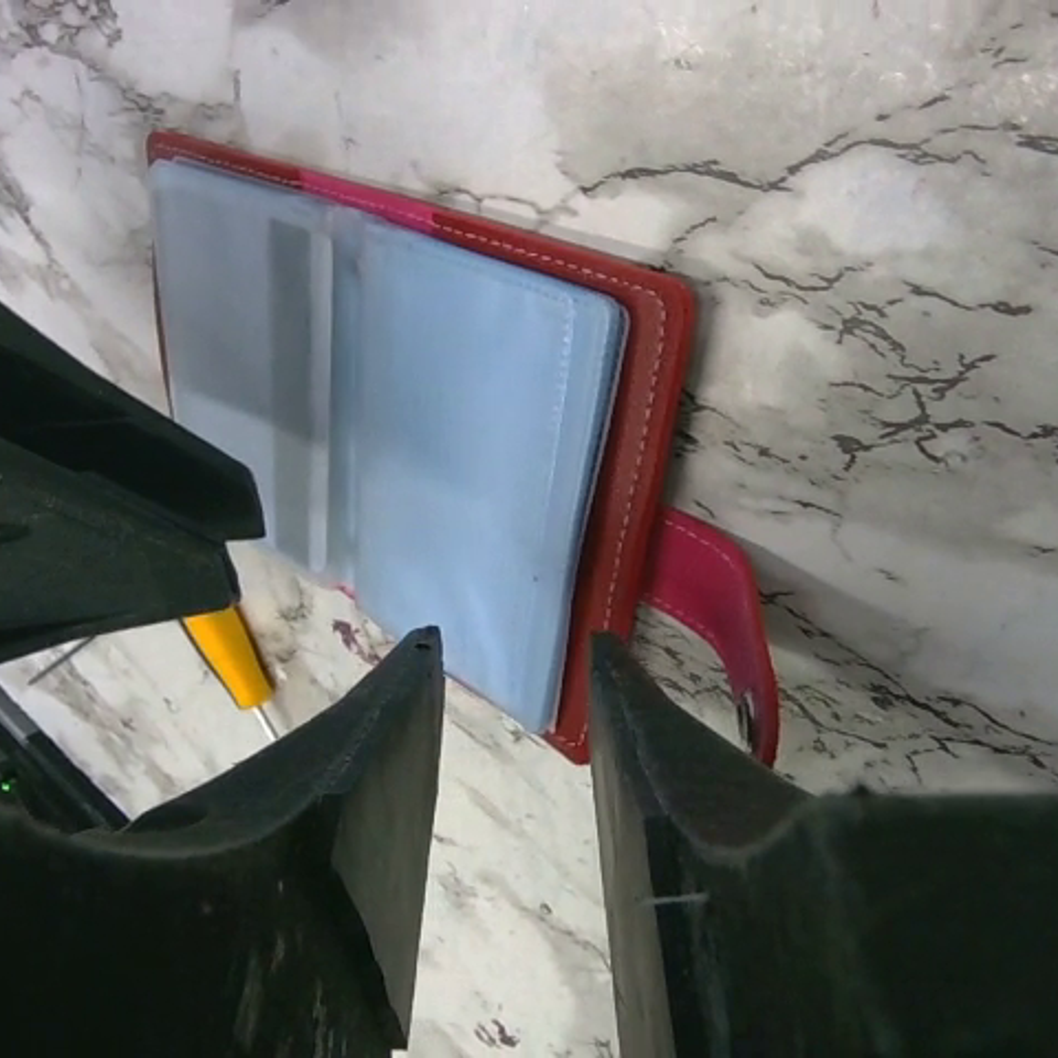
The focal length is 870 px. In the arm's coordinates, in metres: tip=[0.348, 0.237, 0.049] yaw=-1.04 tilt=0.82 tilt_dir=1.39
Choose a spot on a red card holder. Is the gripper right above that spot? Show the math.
Red card holder: pixel (668, 560)
Spot straight below the gripper: (591, 602)
Offset right in the image ≈ 0.012 m
Offset up in the image ≈ 0.009 m
Image right, in the arm's axes = (cos(yaw), sin(yaw)) = (cos(-1.04), sin(-1.04)) = (0.506, -0.862)
Image up, in the arm's axes = (-sin(yaw), cos(yaw)) = (0.862, 0.506)
Move = offset right * image right + offset up * image up = 0.012 * (0.506, -0.862) + 0.009 * (0.862, 0.506) = (0.014, -0.006) m
New position = tip + move = (0.348, 0.237) + (0.014, -0.006) = (0.362, 0.231) m
Length of the move = sqrt(0.014^2 + (-0.006)^2) = 0.015 m
Lined up (within 0.02 m)? 0.015 < 0.02, so yes
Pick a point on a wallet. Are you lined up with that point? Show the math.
Wallet: pixel (444, 386)
Spot straight below the gripper: (591, 602)
Offset right in the image ≈ -0.034 m
Offset up in the image ≈ 0.037 m
Image right, in the arm's axes = (cos(yaw), sin(yaw)) = (cos(-1.04), sin(-1.04)) = (0.506, -0.862)
Image up, in the arm's axes = (-sin(yaw), cos(yaw)) = (0.862, 0.506)
Move = offset right * image right + offset up * image up = -0.034 * (0.506, -0.862) + 0.037 * (0.862, 0.506) = (0.015, 0.048) m
New position = tip + move = (0.348, 0.237) + (0.015, 0.048) = (0.363, 0.285) m
Length of the move = sqrt(0.015^2 + 0.048^2) = 0.050 m
Lined up (within 0.02 m)? 0.050 >= 0.02, so no
